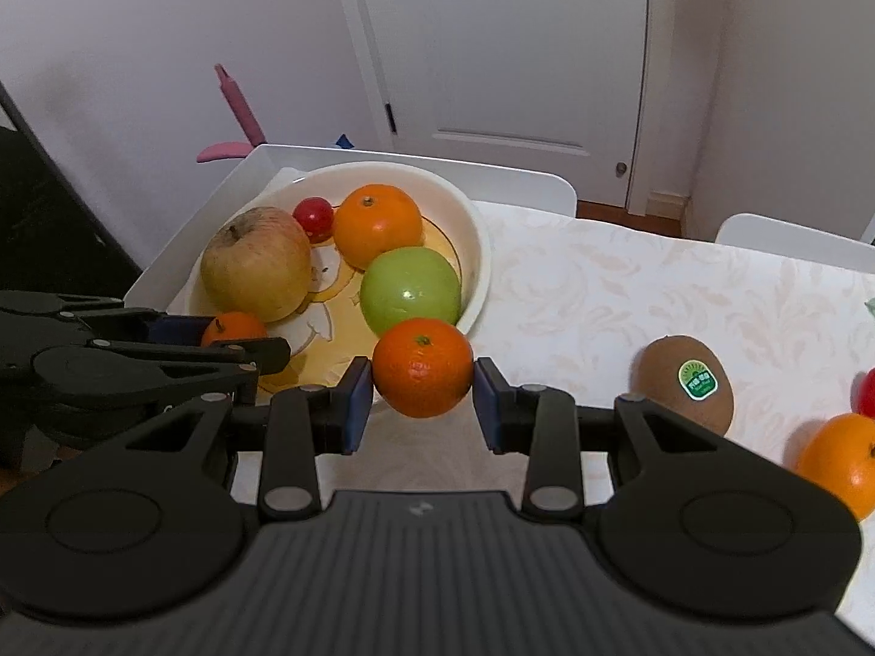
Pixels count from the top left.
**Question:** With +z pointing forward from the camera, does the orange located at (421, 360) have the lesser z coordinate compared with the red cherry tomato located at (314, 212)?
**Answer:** yes

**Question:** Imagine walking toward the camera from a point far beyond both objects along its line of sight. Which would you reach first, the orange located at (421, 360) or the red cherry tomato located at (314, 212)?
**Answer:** the red cherry tomato

